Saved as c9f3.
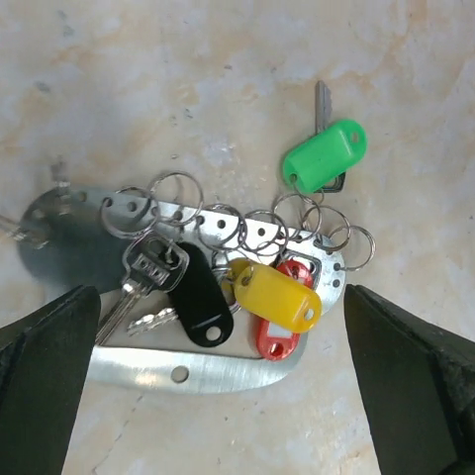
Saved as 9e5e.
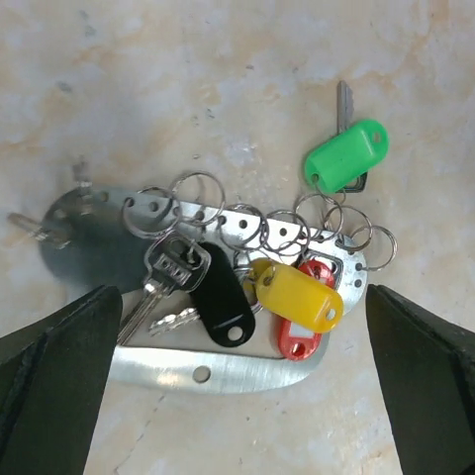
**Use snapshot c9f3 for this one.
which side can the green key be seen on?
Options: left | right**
right

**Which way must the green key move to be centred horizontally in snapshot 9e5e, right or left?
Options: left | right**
left

